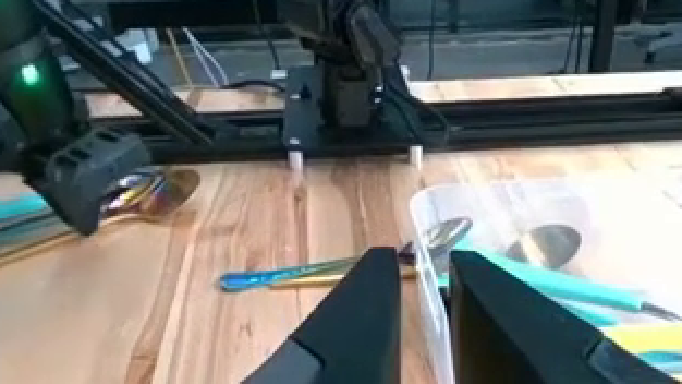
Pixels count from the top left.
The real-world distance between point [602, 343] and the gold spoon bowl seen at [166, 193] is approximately 54 centimeters.
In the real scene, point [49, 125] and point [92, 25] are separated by 20 centimeters, point to point.
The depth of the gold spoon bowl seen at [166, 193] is 58 centimeters.
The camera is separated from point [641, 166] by 61 centimeters.
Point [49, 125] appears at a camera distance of 45 centimeters.
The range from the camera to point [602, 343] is 7 centimeters.
